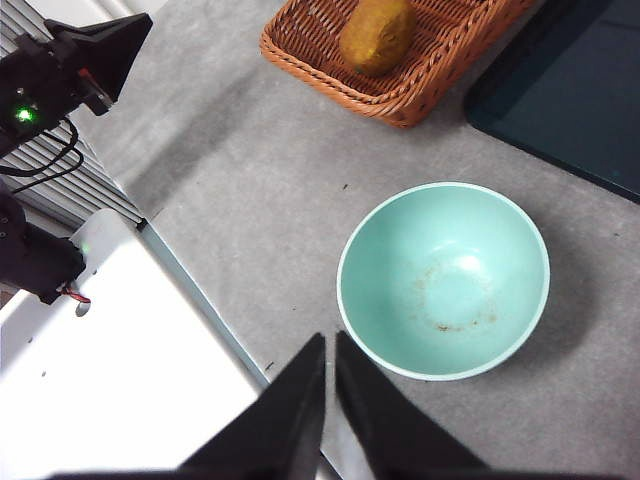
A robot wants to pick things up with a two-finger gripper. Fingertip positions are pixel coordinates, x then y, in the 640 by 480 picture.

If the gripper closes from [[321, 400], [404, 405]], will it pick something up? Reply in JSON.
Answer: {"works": false, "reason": "misses"}

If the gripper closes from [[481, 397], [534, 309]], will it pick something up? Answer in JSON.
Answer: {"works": false, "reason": "finger_hits_object"}

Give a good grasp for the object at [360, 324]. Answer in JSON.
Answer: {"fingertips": [[481, 280], [583, 256]]}

